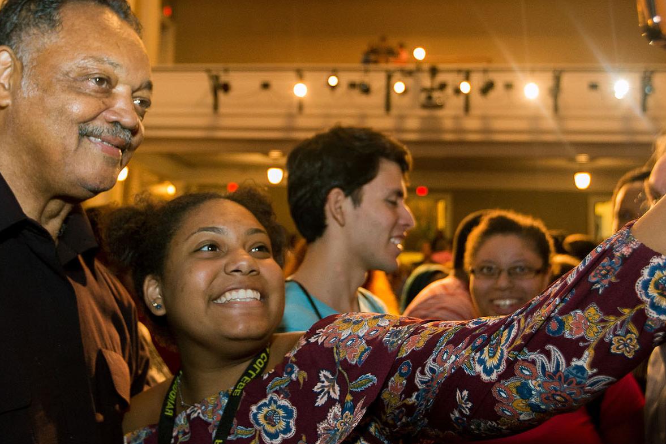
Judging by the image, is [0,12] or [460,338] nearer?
[460,338]

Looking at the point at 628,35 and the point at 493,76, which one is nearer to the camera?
the point at 493,76

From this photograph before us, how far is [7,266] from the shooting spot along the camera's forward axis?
1266 mm

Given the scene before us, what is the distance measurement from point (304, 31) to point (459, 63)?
3438 millimetres

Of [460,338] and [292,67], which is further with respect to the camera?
[292,67]

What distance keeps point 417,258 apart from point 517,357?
521 inches

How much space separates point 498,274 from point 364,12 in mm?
12139

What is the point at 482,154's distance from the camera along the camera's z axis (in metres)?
11.2

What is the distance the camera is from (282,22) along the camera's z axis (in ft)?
47.2

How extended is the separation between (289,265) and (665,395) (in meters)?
1.66

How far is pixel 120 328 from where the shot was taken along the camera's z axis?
168cm

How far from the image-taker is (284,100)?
1058 cm

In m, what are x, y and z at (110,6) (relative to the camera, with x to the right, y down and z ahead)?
(-0.41, -0.40, 1.39)

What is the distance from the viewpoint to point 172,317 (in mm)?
1718

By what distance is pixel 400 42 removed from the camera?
1410cm

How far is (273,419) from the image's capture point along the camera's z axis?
140 centimetres

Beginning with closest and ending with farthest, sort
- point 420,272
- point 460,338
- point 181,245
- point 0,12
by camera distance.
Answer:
point 460,338, point 0,12, point 181,245, point 420,272

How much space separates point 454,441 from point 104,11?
130 cm

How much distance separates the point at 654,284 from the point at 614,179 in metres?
14.7

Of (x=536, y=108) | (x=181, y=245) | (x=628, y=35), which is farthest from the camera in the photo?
(x=628, y=35)

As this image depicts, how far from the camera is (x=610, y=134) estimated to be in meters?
10.4

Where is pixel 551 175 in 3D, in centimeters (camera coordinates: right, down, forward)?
(415, -90, 1519)

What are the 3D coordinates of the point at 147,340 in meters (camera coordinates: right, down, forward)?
(-0.60, 0.38, 2.50)
